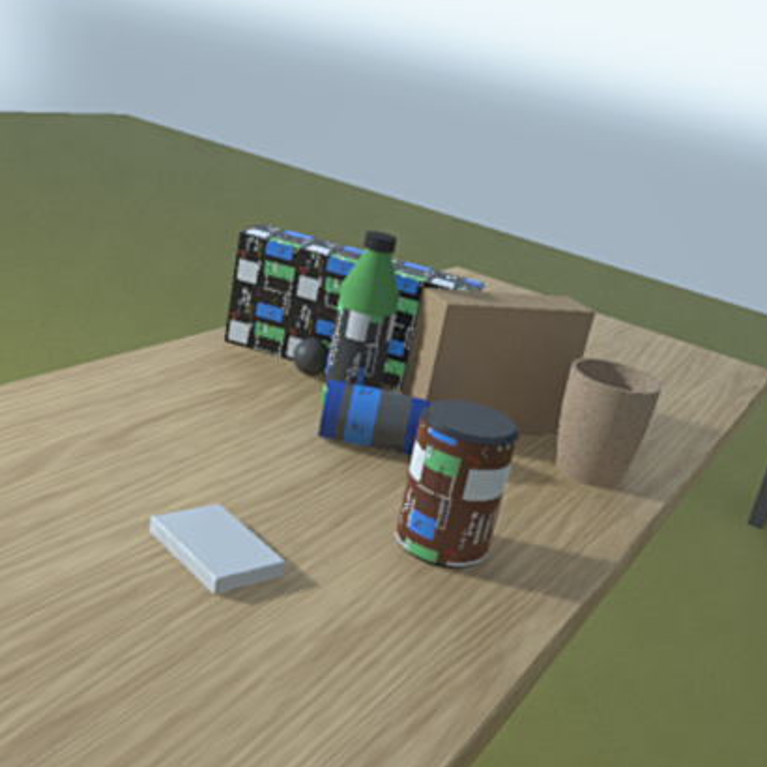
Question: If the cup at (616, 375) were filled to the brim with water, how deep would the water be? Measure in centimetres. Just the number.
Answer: 10

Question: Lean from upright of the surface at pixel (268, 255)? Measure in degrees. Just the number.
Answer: 0

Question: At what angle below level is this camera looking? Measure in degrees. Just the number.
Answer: 20

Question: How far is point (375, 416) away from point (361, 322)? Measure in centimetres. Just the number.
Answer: 10

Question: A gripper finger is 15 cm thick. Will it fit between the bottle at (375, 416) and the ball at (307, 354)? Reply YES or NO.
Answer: NO

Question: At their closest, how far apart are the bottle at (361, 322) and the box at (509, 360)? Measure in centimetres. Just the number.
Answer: 2

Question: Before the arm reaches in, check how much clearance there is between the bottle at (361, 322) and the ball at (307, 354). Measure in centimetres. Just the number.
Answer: 3

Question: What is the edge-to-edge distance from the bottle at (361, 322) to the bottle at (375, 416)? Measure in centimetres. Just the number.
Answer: 3

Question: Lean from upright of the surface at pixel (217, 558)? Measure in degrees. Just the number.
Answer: 90

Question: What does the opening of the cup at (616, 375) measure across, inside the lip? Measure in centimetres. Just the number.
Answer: 8

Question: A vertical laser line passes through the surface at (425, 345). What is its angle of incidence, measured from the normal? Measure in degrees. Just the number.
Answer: 90

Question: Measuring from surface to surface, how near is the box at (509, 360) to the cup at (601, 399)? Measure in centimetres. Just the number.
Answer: 4

